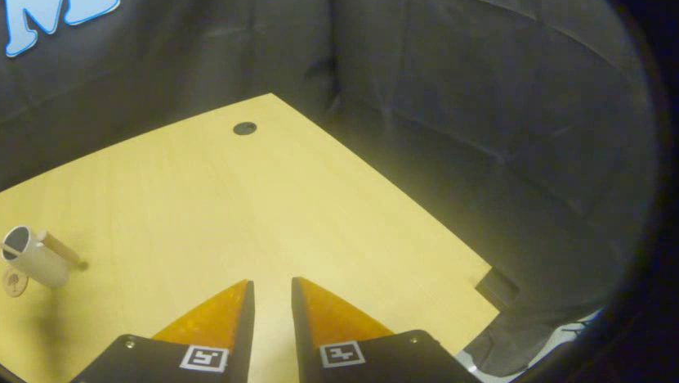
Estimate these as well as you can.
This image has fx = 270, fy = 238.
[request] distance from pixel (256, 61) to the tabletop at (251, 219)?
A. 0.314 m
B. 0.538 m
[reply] B
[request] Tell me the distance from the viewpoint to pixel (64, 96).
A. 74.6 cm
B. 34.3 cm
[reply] B
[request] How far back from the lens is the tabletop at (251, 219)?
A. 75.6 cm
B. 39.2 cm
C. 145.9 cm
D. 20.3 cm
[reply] B
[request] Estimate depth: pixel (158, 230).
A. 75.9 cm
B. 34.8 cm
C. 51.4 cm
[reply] B
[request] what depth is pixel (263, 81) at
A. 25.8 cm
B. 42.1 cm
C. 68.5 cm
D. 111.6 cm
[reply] C
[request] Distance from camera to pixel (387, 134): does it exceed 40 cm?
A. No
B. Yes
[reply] B
